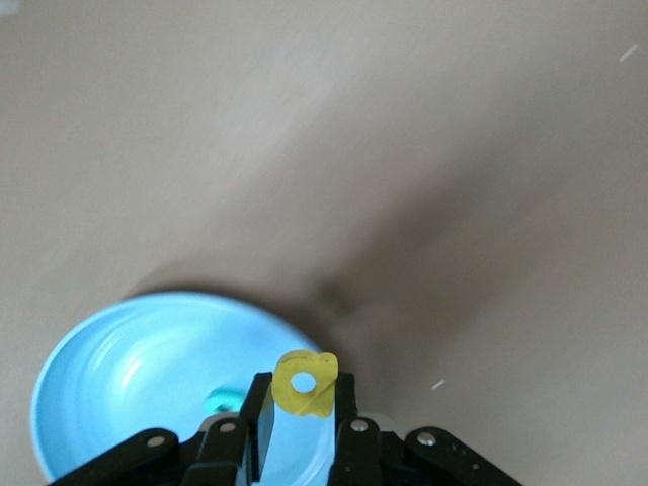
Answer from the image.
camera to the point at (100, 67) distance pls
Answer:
About 20.7 cm from the camera.
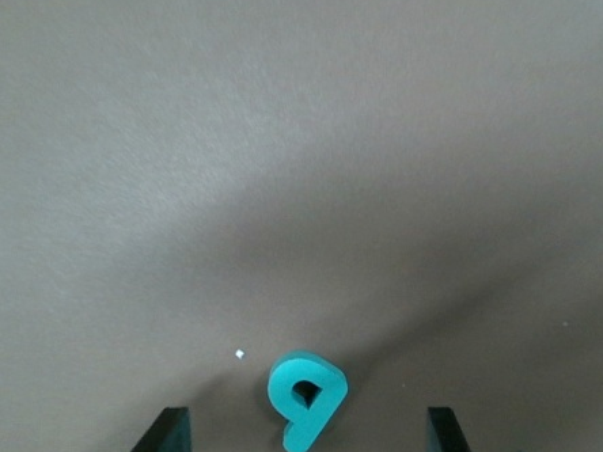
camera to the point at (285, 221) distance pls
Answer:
About 18.2 cm from the camera.
